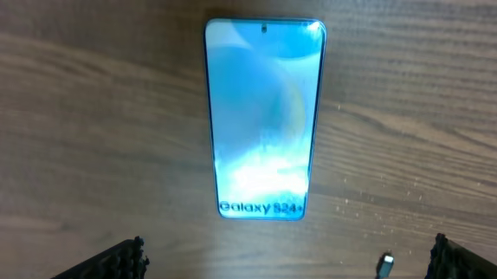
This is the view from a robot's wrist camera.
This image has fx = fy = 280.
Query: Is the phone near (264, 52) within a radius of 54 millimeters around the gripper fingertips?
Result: no
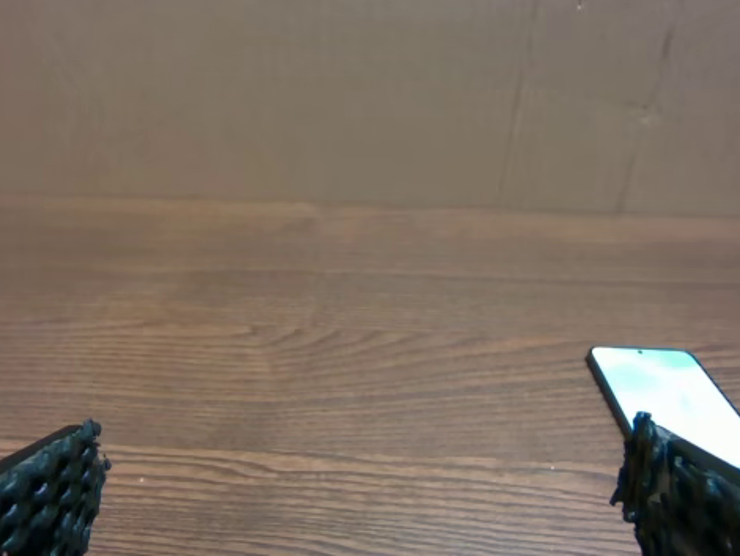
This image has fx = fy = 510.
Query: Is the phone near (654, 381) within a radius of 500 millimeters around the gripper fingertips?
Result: yes
